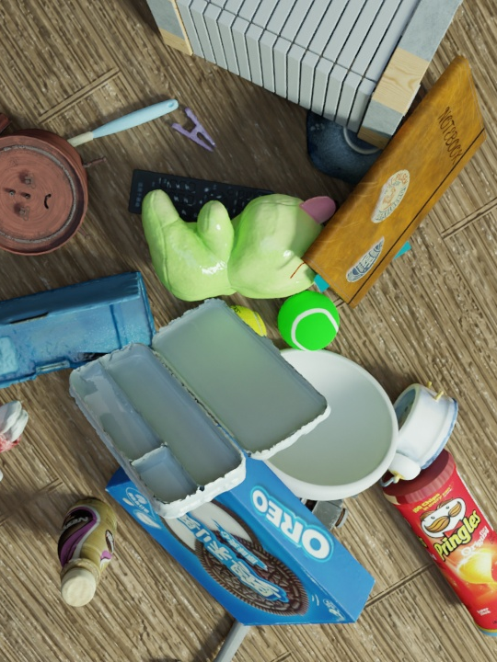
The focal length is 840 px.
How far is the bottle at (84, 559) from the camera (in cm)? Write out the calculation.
Endpoints: (90, 497), (76, 607)
Real size ≈ 11.5 cm
Size in pixels = √((90 − 76)² + (607 − 497)²) = 111 px
Depth = focal length × real size / size in pixels = 840 × 11.5 / 111 = 87.0 cm
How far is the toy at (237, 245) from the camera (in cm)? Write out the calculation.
Endpoints: (141, 202), (335, 209)
Real size ≈ 19.4 cm
Size in pixels = √((335 − 141)² + (209 − 202)²) = 194 px
Depth = focal length × real size / size in pixels = 840 × 19.4 / 194 = 84.0 cm
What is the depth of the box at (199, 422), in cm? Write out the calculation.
Endpoints: (118, 464), (279, 350)
Real size ≈ 18.6 cm
Size in pixels = √((279 − 118)² + (464 − 350)²) = 197 px
Depth = focal length × real size / size in pixels = 840 × 18.6 / 197 = 79.3 cm
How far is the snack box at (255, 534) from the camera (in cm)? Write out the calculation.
Endpoints: (108, 481), (360, 613)
Real size ≈ 29.7 cm
Size in pixels = √((360 − 108)² + (613 − 481)²) = 284 px
Depth = focal length × real size / size in pixels = 840 × 29.7 / 284 = 87.8 cm
